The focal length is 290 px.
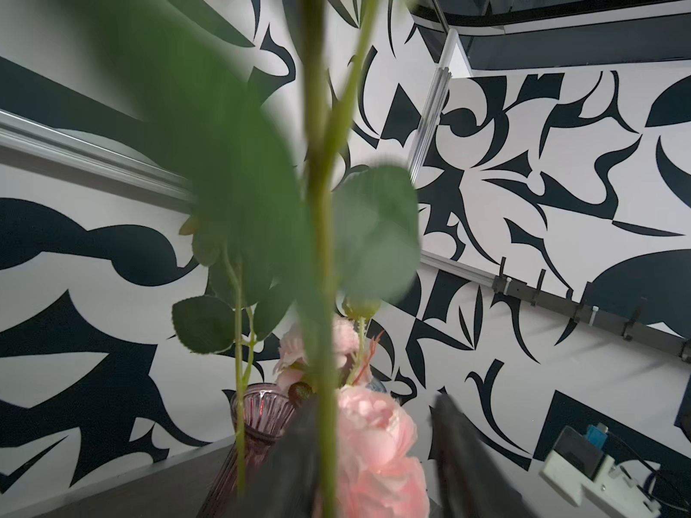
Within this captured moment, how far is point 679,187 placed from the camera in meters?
0.461

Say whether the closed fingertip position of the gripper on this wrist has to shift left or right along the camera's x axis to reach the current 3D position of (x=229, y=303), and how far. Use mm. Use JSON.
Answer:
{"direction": "left", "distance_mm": 75}

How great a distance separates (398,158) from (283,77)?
38.6cm

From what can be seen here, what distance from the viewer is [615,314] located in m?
0.480

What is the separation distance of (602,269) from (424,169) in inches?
18.71

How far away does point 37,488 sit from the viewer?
427 mm

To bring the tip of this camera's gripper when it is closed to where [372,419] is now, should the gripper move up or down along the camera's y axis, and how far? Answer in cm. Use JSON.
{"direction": "down", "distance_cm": 2.3}

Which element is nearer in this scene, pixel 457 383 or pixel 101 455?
pixel 101 455

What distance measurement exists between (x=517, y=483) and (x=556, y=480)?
248 millimetres

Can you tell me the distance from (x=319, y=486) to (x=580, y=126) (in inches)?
30.92

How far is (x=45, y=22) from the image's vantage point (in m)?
0.311

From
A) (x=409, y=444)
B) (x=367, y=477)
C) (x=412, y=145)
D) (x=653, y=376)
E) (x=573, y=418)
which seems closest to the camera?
(x=367, y=477)

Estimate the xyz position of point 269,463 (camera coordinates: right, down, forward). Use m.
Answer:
(-0.018, 0.047, 0.076)

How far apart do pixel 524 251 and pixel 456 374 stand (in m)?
0.308

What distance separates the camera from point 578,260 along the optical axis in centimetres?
54.4

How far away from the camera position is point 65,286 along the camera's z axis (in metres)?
0.390

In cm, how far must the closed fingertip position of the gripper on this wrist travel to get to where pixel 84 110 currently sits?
43.9

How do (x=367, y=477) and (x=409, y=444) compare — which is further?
(x=409, y=444)

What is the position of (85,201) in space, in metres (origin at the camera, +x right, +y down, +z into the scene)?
(-0.305, -0.065, 0.377)

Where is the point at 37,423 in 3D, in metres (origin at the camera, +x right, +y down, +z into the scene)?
(-0.376, 0.189, 0.410)

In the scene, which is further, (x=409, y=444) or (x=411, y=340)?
(x=411, y=340)

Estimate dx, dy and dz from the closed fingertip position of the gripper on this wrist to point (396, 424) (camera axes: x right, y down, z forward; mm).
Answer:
(15, 25, 41)

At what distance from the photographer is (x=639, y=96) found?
512mm

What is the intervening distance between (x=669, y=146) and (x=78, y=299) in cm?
97.7

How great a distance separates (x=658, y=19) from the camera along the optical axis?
133.8cm

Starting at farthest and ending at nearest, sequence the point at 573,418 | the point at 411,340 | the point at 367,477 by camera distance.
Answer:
the point at 411,340
the point at 573,418
the point at 367,477

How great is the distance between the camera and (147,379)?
489 millimetres
